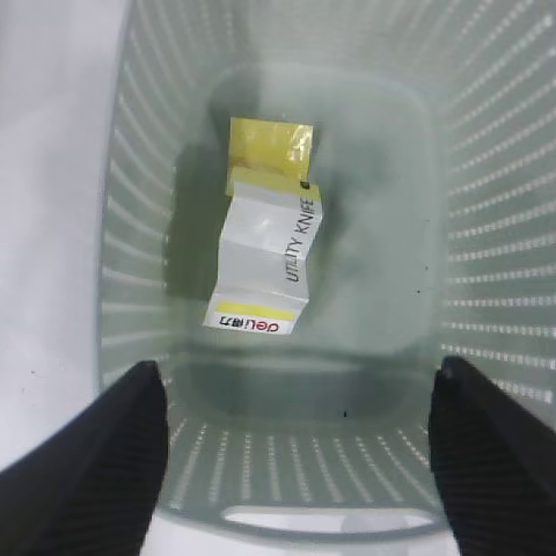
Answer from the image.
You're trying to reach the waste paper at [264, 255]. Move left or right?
It's left for the waste paper at [264, 255].
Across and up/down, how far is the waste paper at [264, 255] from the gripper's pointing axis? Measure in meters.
It's 0.011m left and 0.021m down.
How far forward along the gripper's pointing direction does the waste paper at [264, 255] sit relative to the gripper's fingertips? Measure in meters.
0.109m or so.
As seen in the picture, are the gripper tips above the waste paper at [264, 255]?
No.
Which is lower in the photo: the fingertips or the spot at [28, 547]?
The spot at [28, 547] is lower in the photo.
